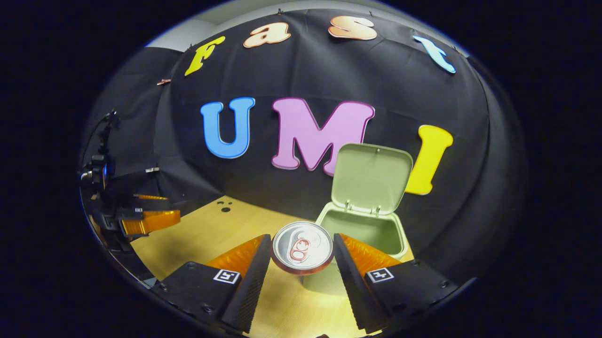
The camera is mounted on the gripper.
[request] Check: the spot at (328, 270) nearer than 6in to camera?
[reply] No
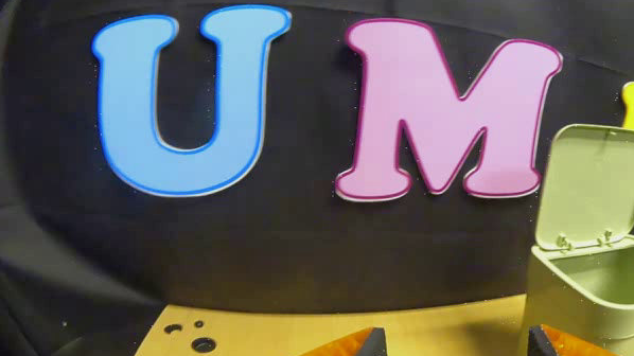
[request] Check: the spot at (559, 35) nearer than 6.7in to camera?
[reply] No
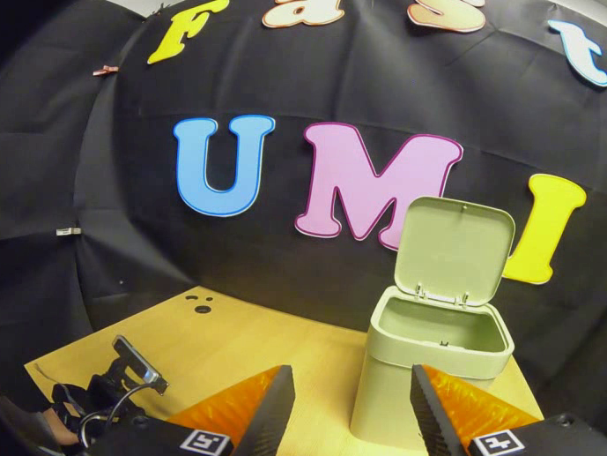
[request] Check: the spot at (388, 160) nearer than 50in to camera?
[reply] Yes
